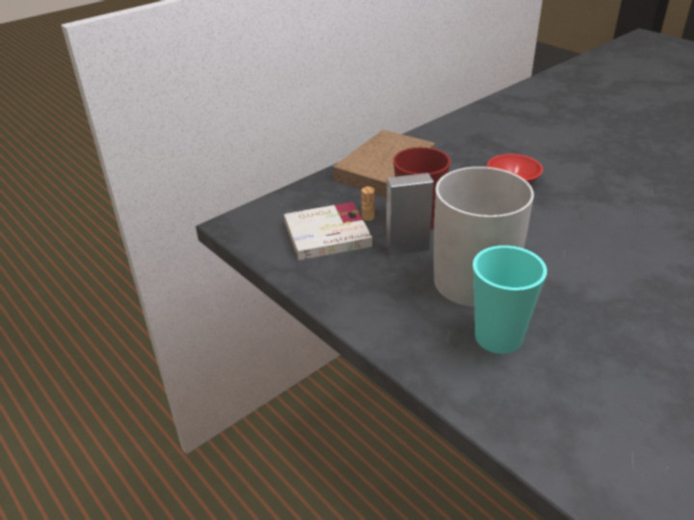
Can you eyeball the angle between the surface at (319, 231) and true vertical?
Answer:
90°
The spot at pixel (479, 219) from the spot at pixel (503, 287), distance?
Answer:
90 millimeters
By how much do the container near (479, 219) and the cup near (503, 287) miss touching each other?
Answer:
11 millimeters
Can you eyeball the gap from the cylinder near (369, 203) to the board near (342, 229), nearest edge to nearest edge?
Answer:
7 millimeters
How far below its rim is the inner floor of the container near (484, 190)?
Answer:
130 millimeters
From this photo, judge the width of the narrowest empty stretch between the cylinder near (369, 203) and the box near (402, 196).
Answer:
68 millimeters
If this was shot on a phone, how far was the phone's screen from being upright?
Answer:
37°
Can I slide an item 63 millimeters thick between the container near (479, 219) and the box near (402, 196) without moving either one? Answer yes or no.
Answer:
no
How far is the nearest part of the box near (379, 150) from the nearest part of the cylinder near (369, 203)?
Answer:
53 millimeters
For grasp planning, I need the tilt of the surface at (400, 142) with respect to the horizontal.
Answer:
0°
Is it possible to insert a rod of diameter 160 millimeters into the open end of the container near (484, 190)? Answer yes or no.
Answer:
no
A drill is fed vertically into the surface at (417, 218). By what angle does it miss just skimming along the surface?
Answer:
0°
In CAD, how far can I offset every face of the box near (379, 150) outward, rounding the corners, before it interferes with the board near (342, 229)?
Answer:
58 millimeters
